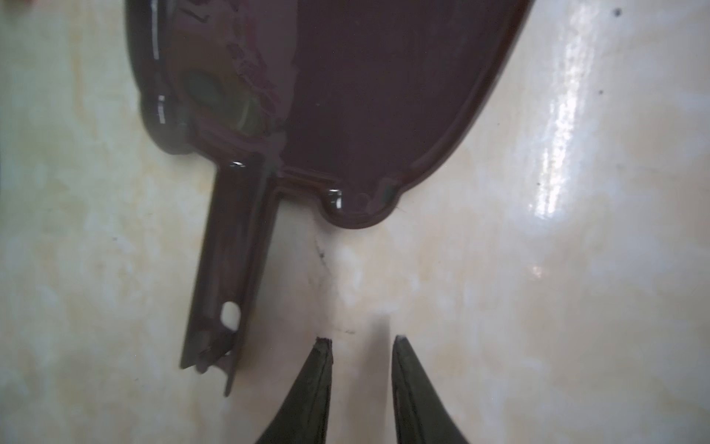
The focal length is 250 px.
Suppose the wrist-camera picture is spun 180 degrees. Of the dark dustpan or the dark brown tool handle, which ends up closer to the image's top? the dark brown tool handle
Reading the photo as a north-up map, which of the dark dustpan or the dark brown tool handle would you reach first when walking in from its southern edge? the dark brown tool handle
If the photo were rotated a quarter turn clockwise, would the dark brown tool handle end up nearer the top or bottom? top
